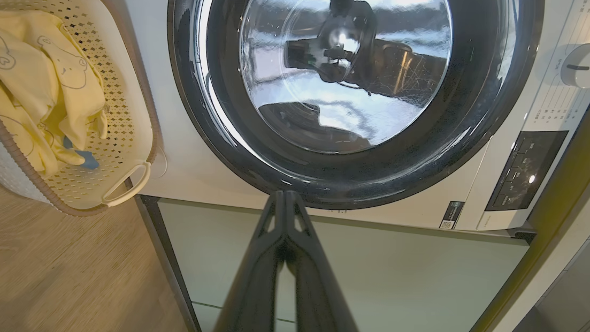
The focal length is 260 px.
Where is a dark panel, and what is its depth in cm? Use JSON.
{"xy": [526, 169], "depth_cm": 39.4}
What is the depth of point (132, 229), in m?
0.64
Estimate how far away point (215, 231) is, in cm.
60.4
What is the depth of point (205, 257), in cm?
66.5
